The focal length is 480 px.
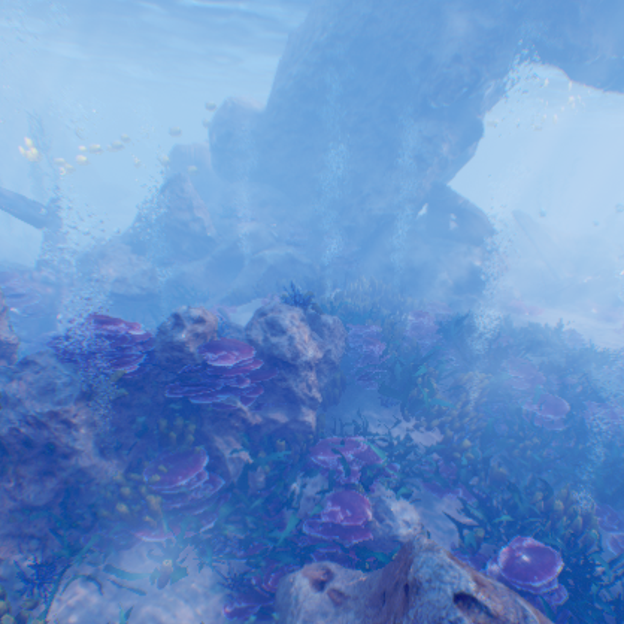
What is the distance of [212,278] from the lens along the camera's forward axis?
20.4 m

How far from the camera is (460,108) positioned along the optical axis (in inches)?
779

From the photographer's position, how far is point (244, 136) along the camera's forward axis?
24.0 meters

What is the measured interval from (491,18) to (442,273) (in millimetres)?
8723

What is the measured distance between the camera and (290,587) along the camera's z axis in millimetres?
5948

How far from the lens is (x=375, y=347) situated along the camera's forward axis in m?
10.2

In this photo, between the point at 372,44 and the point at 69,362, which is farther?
the point at 372,44

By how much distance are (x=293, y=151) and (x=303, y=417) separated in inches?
657

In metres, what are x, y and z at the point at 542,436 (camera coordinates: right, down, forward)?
(5.18, 2.80, 9.93)

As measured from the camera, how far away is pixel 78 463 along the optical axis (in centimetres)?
719

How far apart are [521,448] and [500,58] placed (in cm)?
1433

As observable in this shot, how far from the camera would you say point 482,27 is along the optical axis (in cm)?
1694

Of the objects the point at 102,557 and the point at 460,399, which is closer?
the point at 102,557

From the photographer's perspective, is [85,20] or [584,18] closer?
[584,18]

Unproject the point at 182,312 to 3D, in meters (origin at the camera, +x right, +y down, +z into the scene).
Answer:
(-2.05, 0.07, 8.12)

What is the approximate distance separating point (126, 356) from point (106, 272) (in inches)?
402

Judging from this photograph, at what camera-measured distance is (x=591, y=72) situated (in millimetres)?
18624

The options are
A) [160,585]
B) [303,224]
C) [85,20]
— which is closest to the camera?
[160,585]

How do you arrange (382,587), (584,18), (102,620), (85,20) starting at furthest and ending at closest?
(85,20) > (584,18) > (102,620) > (382,587)

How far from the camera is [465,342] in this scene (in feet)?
43.0

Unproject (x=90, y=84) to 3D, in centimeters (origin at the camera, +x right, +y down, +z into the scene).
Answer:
(-2509, -2568, 6228)

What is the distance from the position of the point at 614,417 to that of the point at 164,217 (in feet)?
57.4

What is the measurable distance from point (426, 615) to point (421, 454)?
4713 mm
